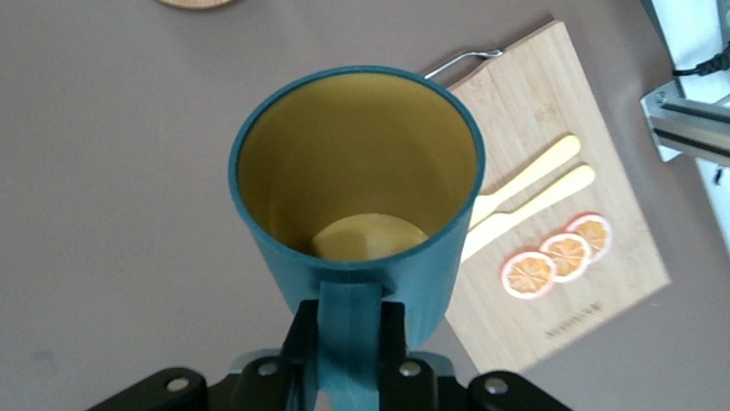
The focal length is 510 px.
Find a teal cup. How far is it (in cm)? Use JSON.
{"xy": [356, 170], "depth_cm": 21.1}
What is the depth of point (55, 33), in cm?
42.2
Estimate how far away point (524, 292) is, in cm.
54.2
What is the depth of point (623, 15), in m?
0.498
